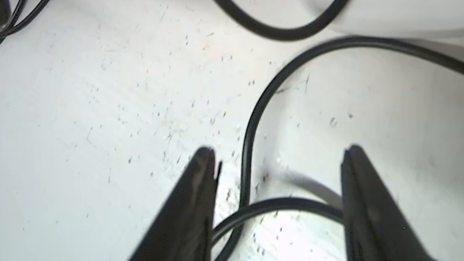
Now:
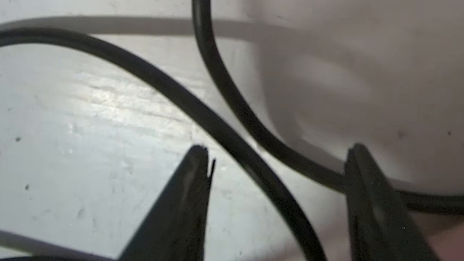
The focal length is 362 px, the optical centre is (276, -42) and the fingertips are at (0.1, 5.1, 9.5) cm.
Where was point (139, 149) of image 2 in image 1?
[444, 147]
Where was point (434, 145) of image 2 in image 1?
out of view
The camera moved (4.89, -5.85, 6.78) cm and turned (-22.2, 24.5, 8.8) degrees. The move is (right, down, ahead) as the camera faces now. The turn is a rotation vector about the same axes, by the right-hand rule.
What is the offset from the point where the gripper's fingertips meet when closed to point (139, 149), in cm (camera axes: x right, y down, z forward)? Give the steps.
In image 1: (444, 147)
Lens distortion: small
With the camera's turn undone = (444, 147) rotated by (22.2, -24.5, -8.8) degrees = (282, -30)
Disparity in y = -30 - 149 = -179 px
Pixels from centre = -30 - (-42) = 12 px
Depth = (focal length × move down - pixels from centre × move ahead) / disparity = (362 × (-5.85) - 12 × 6.78) / (-179) = (-2117.7 - 81.36) / (-179) = -2199.06 / (-179) = 12.3 cm
Right of the camera ≈ -4.7 cm
Down from the camera ≈ 6.1 cm
Offset = (right, down, depth) - fingertips = (-4.7, 6.1, 12.3) - (0.1, 5.1, 9.5) = (-4.8, 1.0, 2.8) cm
Is that point where the fingertips would close? no
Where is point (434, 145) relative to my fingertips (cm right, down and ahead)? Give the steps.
In image 1: out of view, so can't triangulate
Depth ≈ 11.9 cm
Right of the camera ≈ 5.2 cm
Down from the camera ≈ 5.8 cm
Offset = (right, down, depth) - fingertips = (5.2, 5.8, 11.9) - (0.1, 5.1, 9.5) = (5.1, 0.7, 2.4) cm
Is that point where the fingertips would close? no
